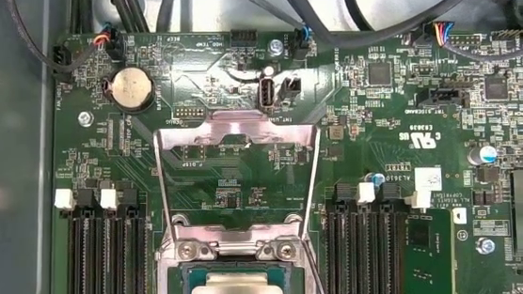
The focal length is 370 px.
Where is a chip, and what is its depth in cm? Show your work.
Position in the image: (497, 85)
Edges: (496, 76), (496, 100)
Apparent span = 100 − 76 = 24 px
Physical span ≈ 1.2 cm
Depth = focal length × physical span / apparent span = 370 × 1.2 / 24 = 18.5 cm
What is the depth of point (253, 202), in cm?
18.1
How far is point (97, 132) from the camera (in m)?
0.18
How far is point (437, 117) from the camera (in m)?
0.18
